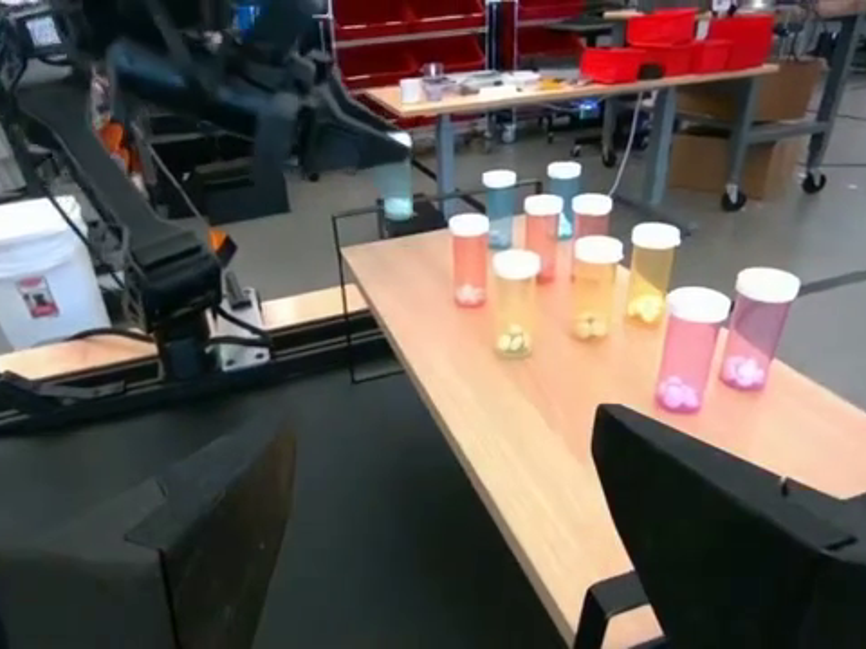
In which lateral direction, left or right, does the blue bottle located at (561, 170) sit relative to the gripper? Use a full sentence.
The lateral correction needed for the blue bottle located at (561, 170) is to the right.

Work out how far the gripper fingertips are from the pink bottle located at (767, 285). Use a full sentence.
The pink bottle located at (767, 285) lies roughly 25.3 cm from the fingertips.

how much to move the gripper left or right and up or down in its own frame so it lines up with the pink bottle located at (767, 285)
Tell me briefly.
It's 17.7 cm right and 2.5 cm down.

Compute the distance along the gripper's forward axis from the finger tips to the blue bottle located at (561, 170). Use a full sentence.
The along-axis distance from the fingertips to the blue bottle located at (561, 170) works out to 40.1 cm.

